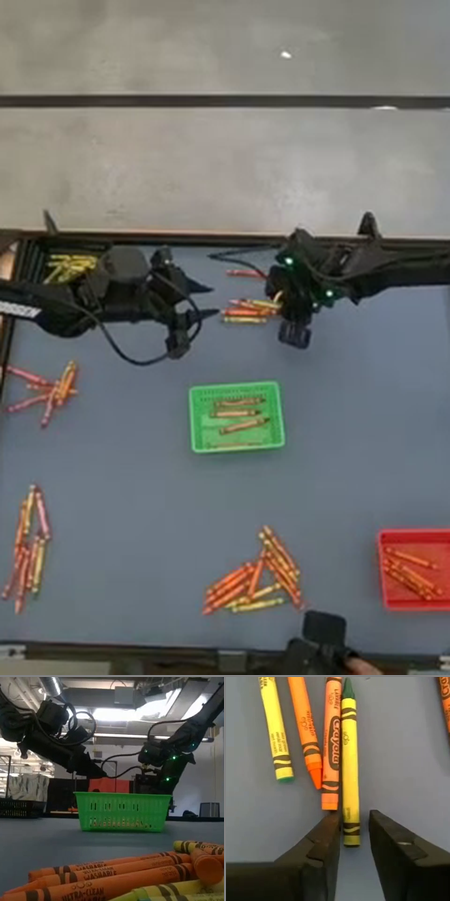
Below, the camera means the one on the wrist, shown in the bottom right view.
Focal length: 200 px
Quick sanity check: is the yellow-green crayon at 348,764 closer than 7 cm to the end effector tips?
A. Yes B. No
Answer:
A. Yes
